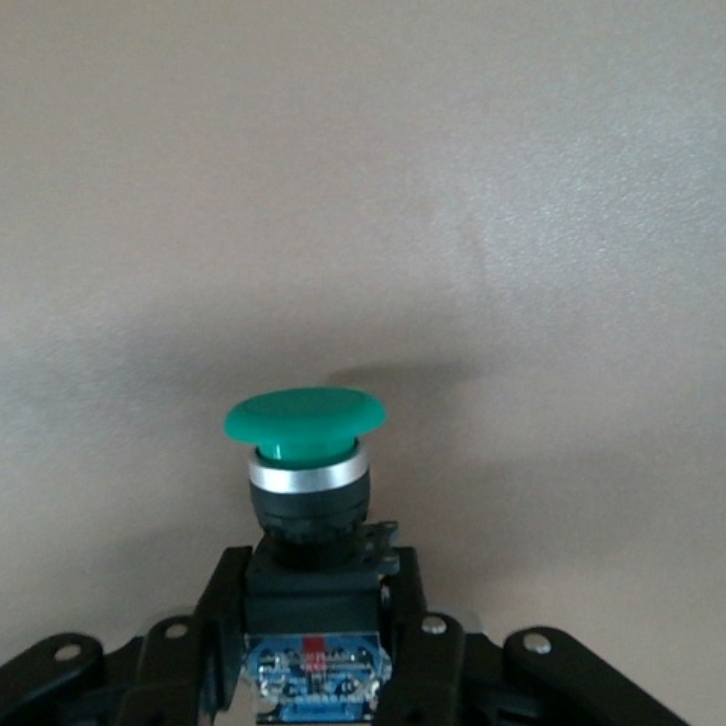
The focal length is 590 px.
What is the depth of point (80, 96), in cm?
16.9
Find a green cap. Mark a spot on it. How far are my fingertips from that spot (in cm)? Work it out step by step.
Where the fingertips would meet: at (318, 578), depth ≈ 16.4 cm
Green cap: at (301, 427), depth ≈ 13.6 cm
Ahead = object depth - fingertip depth = 13.6 - 16.4 = -2.8 cm
Right of the fingertips ≈ -0.2 cm
Down from the fingertips ≈ -4.5 cm
Distance = sqrt(ahead^2 + right^2 + down^2) = sqrt((-2.8)^2 + (-0.2)^2 + (-4.5)^2) = 5.3 cm
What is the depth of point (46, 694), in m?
0.10
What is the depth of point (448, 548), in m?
0.18
